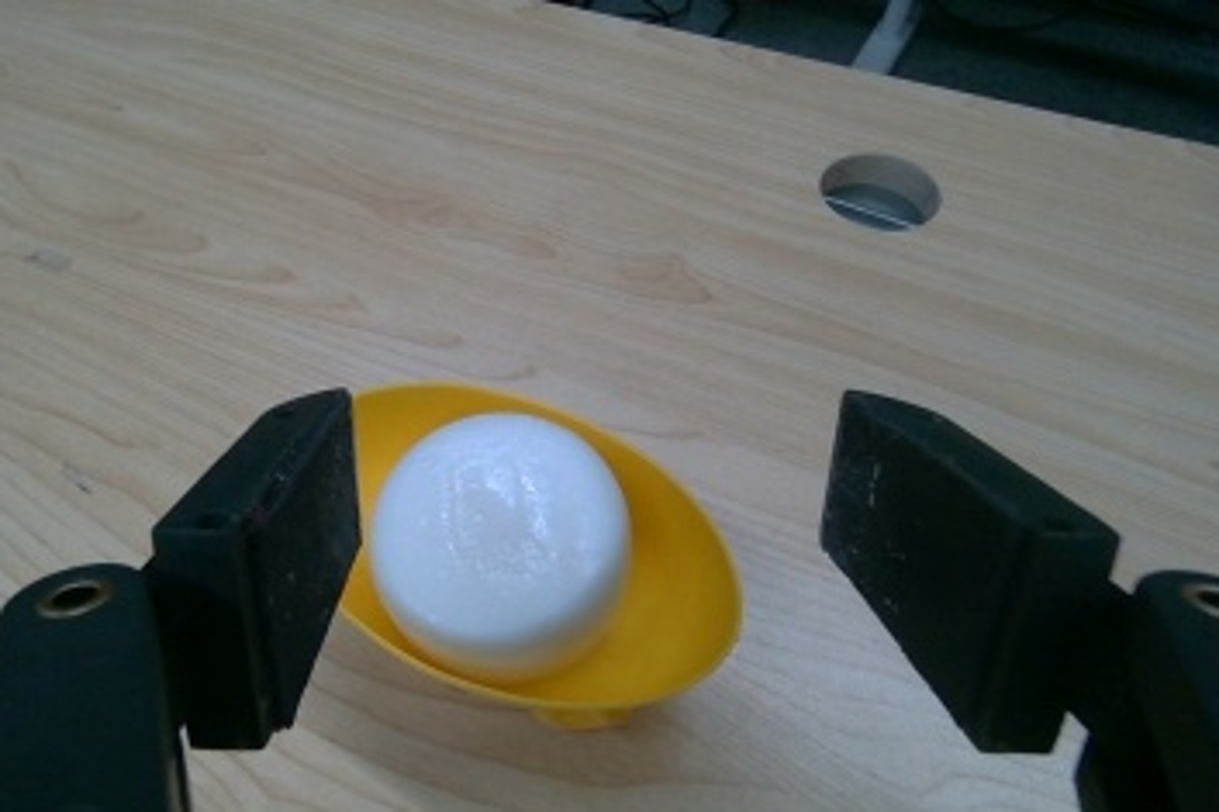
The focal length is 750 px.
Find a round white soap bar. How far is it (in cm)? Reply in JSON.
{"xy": [498, 533], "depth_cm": 17.9}
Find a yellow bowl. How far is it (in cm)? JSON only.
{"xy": [668, 644], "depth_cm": 18.1}
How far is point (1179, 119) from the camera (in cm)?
126.2
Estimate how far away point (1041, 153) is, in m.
0.33
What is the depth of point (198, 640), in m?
0.07
